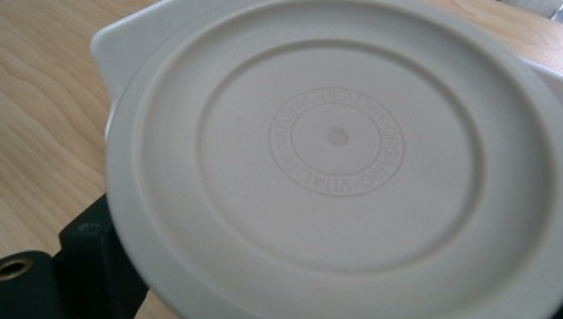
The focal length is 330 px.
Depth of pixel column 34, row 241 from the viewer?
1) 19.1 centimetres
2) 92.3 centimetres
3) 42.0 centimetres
1
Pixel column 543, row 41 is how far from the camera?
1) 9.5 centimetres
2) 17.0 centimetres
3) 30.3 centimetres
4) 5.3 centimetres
3
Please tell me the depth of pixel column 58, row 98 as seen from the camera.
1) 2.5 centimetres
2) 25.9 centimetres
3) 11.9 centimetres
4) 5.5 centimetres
2
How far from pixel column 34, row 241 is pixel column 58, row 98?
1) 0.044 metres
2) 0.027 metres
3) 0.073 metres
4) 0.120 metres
4
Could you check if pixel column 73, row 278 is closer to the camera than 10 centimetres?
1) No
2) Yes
2
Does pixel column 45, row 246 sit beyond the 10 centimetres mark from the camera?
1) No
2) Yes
2
